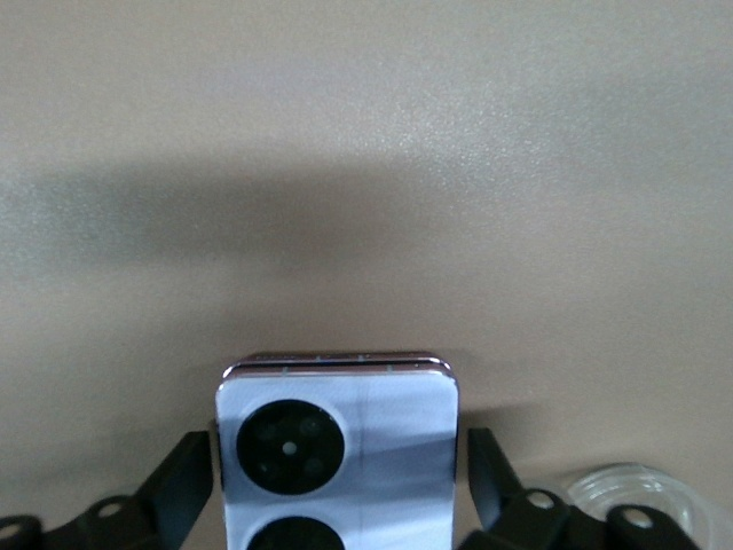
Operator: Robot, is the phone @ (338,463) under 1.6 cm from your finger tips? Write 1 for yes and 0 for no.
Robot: 0
